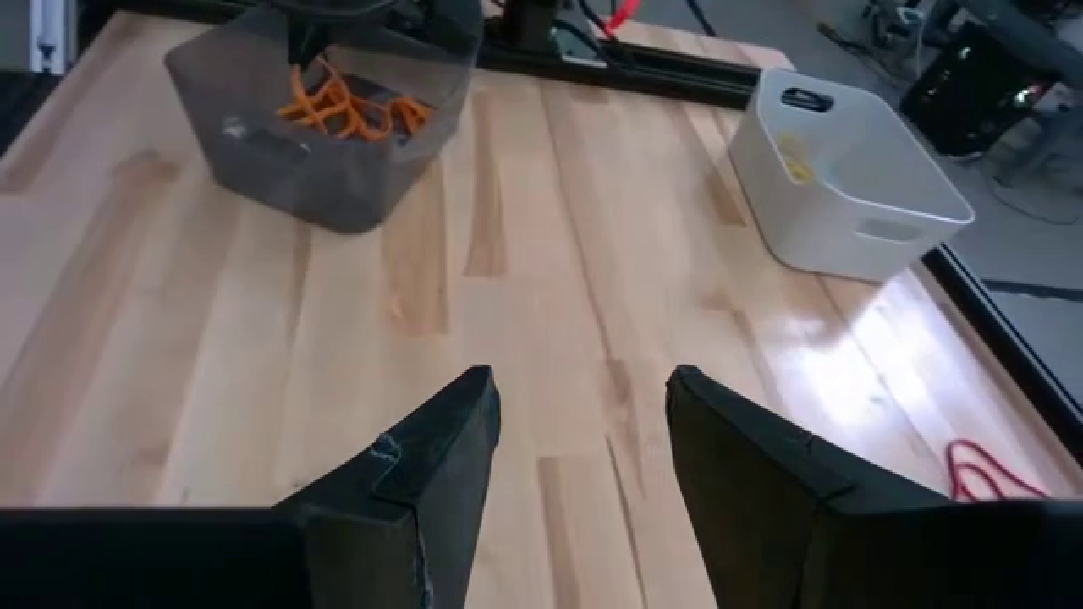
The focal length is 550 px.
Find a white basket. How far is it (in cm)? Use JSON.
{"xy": [855, 202], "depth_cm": 39.7}
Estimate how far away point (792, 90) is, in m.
0.54
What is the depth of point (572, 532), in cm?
27.7
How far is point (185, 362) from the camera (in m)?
0.28
